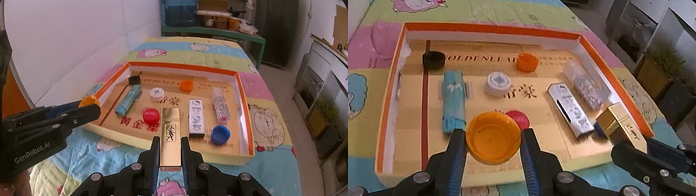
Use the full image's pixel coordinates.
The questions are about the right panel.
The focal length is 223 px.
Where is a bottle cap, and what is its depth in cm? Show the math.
Pixel: (493, 138)
Opposite edges: (493, 111), (493, 165)
Span in the image = 165 - 111 = 54 px
True span ≈ 3.1 cm
Distance from the camera = focal length * true span / span in the image = 223 * 3.1 / 54 = 12.8 cm
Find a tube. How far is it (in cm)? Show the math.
Pixel: (452, 100)
Opposite edges: (442, 102), (465, 101)
Span in the image = sqrt((465 - 442)^2 + (102 - 101)^2) = 23 px
True span ≈ 2.4 cm
Distance from the camera = focal length * true span / span in the image = 223 * 2.4 / 23 = 23.3 cm
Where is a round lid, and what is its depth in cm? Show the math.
Pixel: (498, 82)
Opposite edges: (493, 96), (502, 72)
Span in the image = sqrt((502 - 493)^2 + (96 - 72)^2) = 26 px
True span ≈ 3.1 cm
Distance from the camera = focal length * true span / span in the image = 223 * 3.1 / 26 = 26.6 cm
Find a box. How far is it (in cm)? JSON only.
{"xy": [497, 178], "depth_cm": 16.7}
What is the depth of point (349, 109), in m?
0.208
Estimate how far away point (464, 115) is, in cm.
22.0
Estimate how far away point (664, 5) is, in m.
0.992
